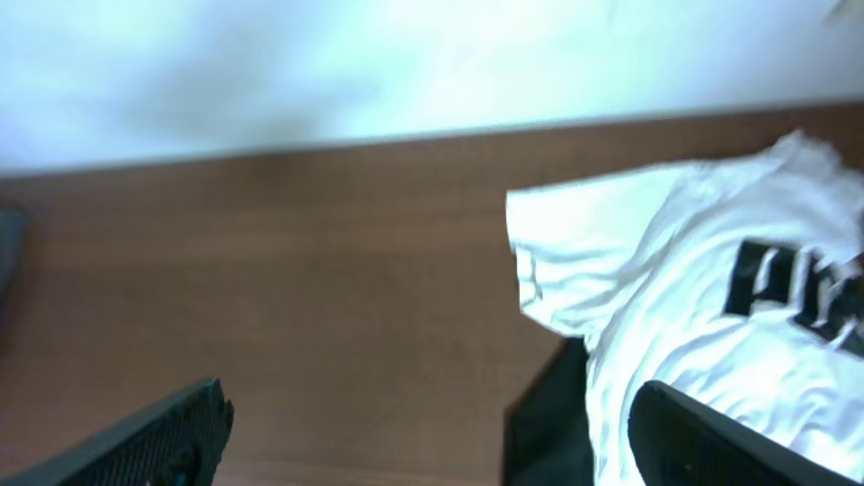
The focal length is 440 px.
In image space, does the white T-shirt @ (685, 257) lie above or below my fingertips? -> above
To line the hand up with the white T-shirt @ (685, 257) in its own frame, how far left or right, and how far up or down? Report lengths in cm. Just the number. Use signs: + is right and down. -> [25.8, 12.6]
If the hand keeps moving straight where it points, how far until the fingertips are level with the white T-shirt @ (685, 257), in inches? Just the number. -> 12.8
